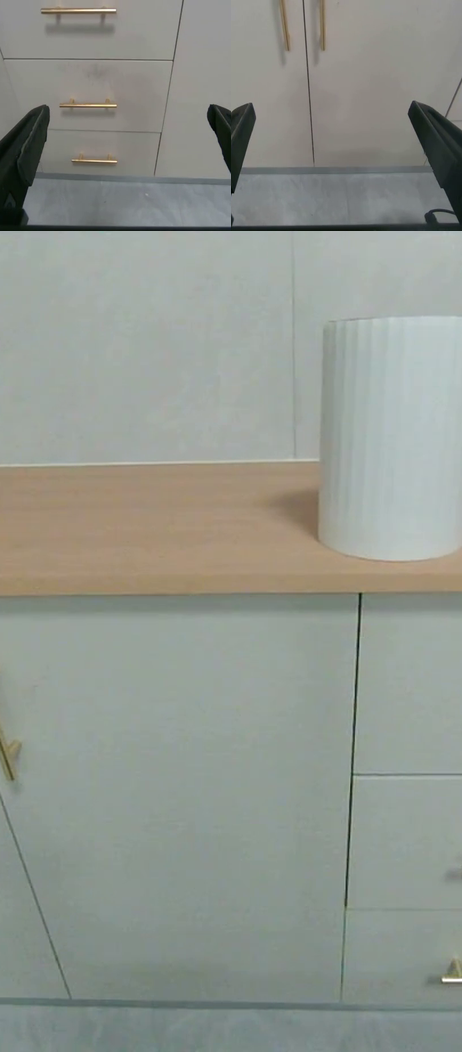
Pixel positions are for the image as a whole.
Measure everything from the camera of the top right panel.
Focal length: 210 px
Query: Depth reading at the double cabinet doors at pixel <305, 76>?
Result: 0.535 metres
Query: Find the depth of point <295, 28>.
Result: 0.459 metres
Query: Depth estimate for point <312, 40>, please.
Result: 0.482 metres
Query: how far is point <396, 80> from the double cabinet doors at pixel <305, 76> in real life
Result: 0.240 metres
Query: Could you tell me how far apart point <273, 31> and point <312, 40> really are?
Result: 0.089 metres
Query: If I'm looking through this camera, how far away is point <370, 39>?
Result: 0.501 metres
